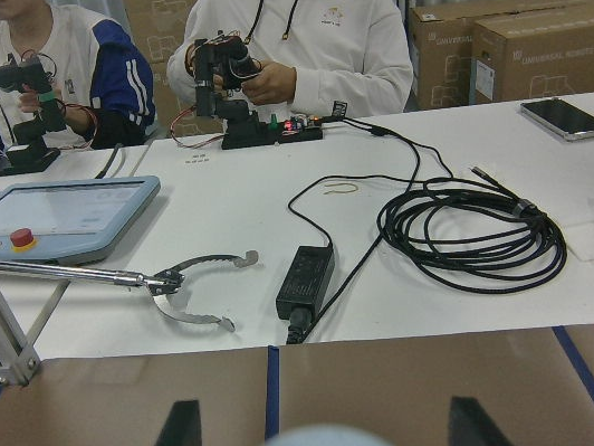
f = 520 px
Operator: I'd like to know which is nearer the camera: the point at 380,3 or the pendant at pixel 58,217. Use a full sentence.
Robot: Of the point at 380,3 and the pendant at pixel 58,217, nearest the camera position is the pendant at pixel 58,217.
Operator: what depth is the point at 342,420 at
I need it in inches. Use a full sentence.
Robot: The distance between the lens and the point at 342,420 is 15.0 in.
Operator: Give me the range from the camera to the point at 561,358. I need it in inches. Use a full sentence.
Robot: Along the camera's viewing axis, the point at 561,358 is 16.0 in out.
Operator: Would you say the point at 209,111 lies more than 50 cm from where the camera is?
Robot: yes
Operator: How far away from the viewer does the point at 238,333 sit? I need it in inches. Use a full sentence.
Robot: The point at 238,333 lies at roughly 22.7 in from the camera.
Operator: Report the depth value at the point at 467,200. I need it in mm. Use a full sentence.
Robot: The estimated depth of the point at 467,200 from the camera is 735 mm.
